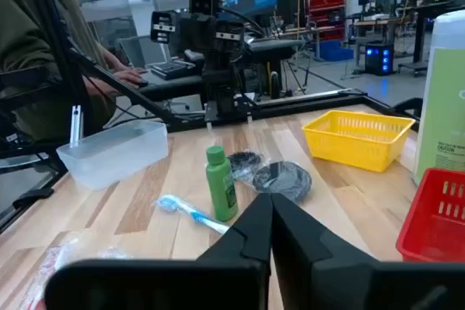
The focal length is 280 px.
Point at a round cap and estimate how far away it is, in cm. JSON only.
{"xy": [215, 151], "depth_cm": 34.2}
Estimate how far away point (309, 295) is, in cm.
6.0
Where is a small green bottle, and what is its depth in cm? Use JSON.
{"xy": [218, 170], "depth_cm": 34.3}
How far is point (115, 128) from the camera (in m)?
0.62
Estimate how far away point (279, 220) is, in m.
0.08
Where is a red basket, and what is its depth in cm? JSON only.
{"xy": [461, 227], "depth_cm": 30.3}
